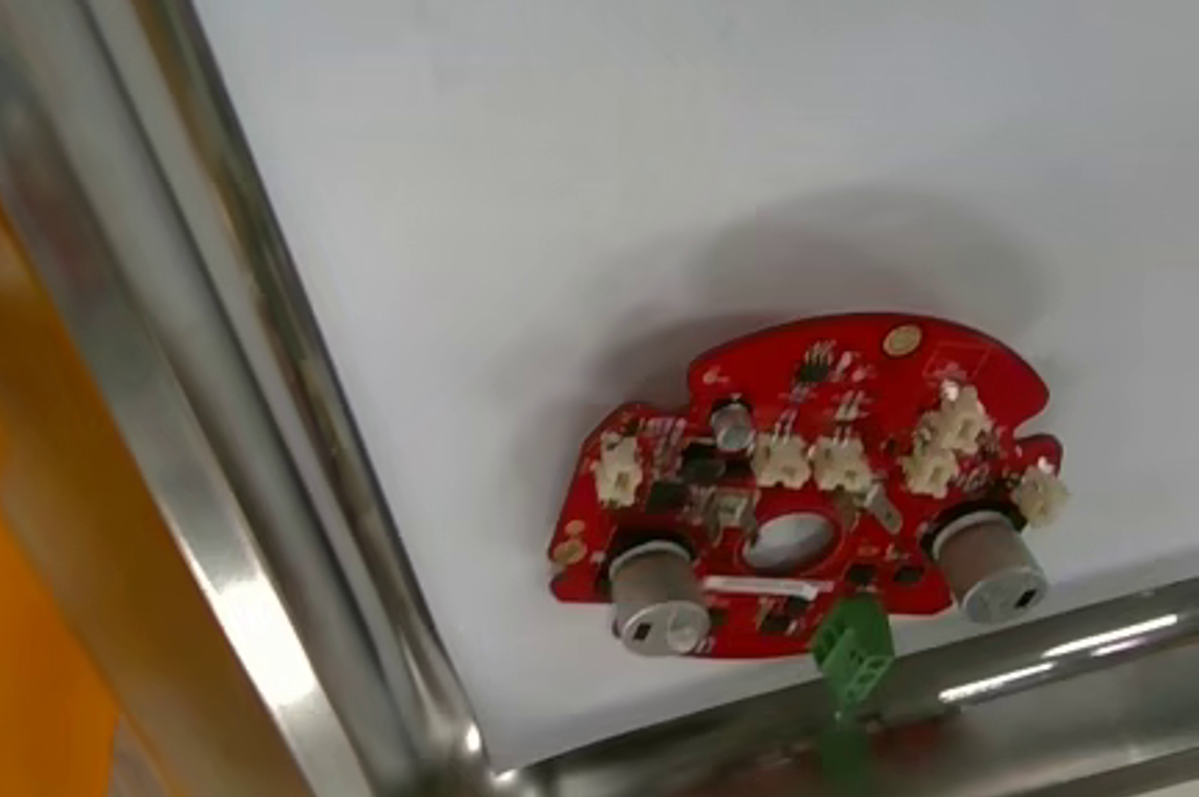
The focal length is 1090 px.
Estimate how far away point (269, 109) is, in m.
0.158
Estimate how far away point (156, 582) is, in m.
0.204
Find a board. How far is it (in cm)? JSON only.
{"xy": [812, 493], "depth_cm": 19.6}
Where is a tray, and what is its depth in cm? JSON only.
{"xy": [173, 424], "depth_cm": 15.2}
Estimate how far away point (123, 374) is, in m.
0.146
